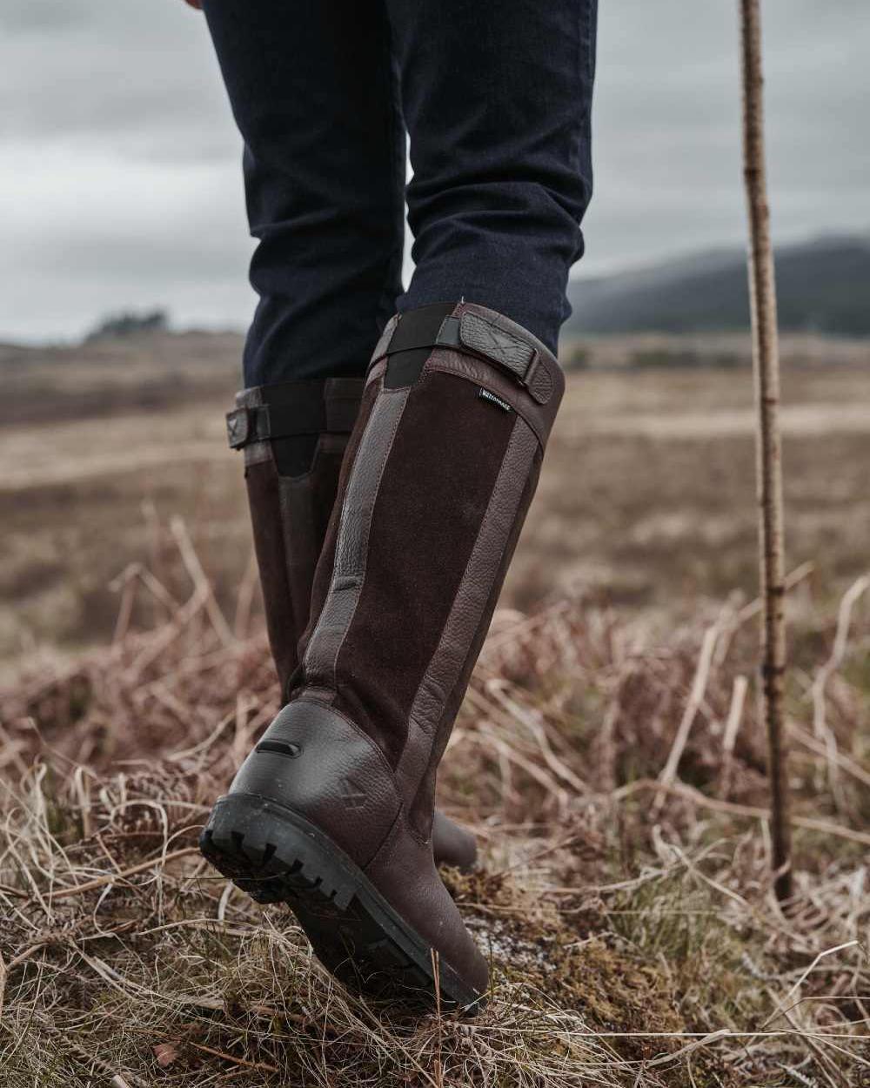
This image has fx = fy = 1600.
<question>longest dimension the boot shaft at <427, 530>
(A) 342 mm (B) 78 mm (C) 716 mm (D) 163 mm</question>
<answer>(A) 342 mm</answer>
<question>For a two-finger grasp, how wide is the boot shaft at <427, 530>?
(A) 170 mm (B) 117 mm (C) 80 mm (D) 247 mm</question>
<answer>(B) 117 mm</answer>
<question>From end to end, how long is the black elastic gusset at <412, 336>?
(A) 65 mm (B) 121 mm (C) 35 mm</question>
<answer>(A) 65 mm</answer>
